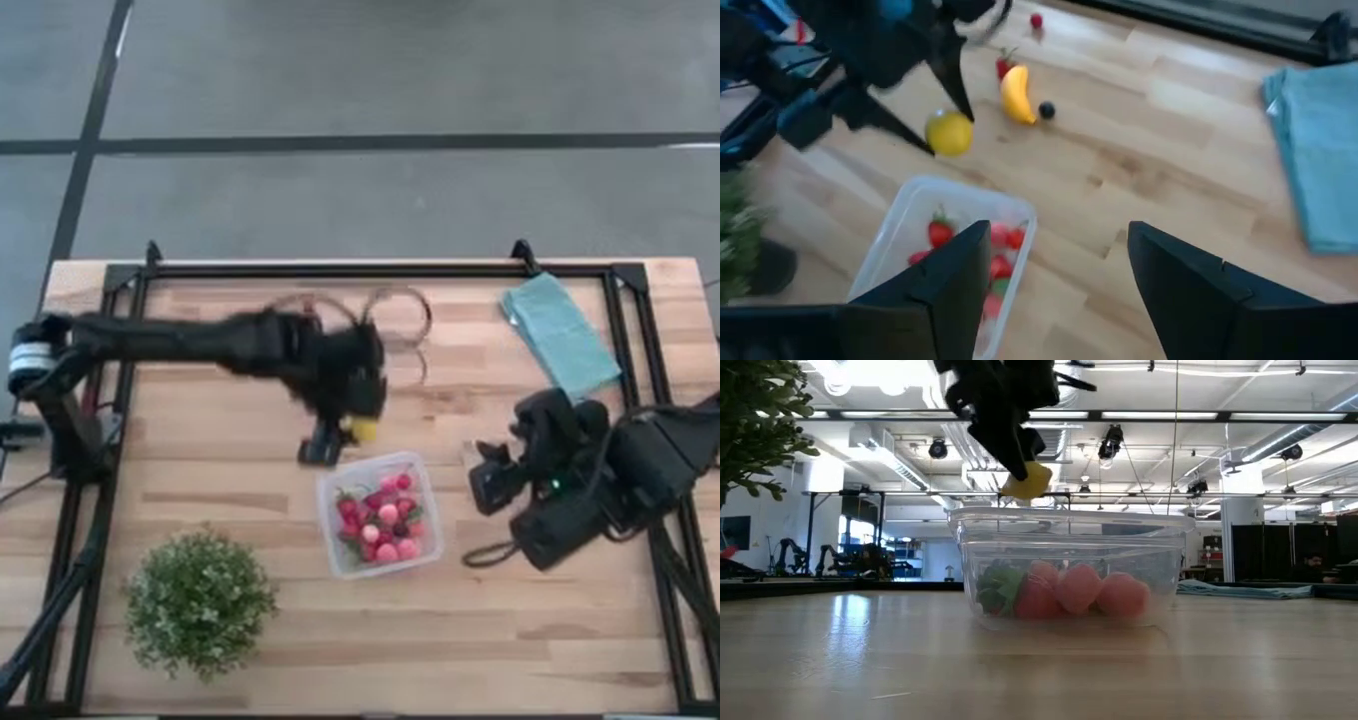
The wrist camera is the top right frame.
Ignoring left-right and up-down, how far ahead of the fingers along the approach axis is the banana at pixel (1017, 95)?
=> Roughly 37.1 centimetres.
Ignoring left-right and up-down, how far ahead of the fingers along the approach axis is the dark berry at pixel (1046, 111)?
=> Roughly 35.8 centimetres.
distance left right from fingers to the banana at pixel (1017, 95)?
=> Just about 4.1 centimetres left.
